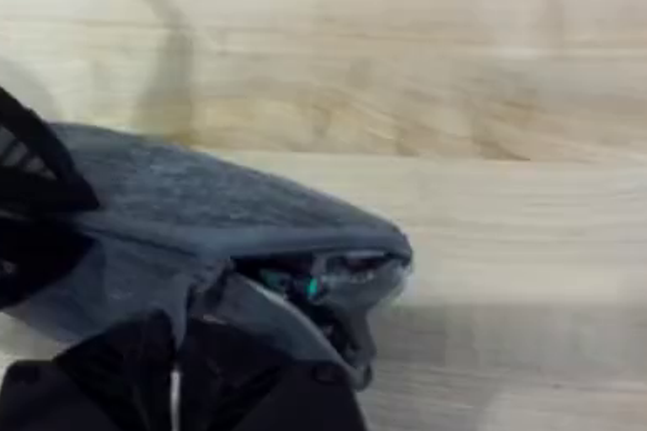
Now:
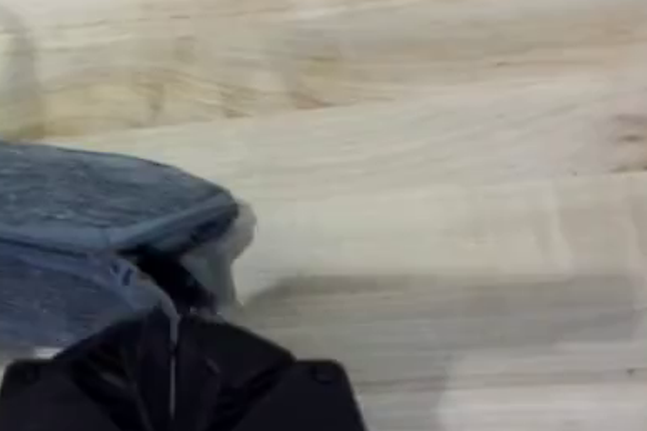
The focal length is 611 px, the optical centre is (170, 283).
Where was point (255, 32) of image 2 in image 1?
[445, 65]
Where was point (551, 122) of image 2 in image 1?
out of view
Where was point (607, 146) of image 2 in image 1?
out of view
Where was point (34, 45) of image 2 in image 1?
[194, 45]
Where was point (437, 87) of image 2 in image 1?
out of view
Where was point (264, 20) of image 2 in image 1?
[457, 53]
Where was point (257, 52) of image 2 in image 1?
[444, 87]
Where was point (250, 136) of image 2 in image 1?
[422, 178]
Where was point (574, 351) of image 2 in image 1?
out of view
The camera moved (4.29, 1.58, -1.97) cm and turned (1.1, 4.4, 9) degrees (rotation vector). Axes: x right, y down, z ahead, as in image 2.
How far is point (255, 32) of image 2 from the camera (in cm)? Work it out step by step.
Same point in image 1: (445, 65)
Lens distortion: small
Without the rotation = (445, 65) rotated by (-1.1, -4.4, -9) degrees = (354, 49)
Parallax in x = 354 − 255 = 99 px
Pixels from centre = 354 − 170 = 184 px
Depth = (focal length × move right − pixels from centre × move ahead) ÷ parallax = (611 × 4.29 − 184 × (-1.97)) ÷ 99 = (2621.19 − (-362.48)) ÷ 99 = 2983.67 ÷ 99 = 30.1 cm
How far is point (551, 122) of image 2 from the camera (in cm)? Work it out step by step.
Same point in image 1: out of view, so can't triangulate
Depth by eye ≈ 27.6 cm
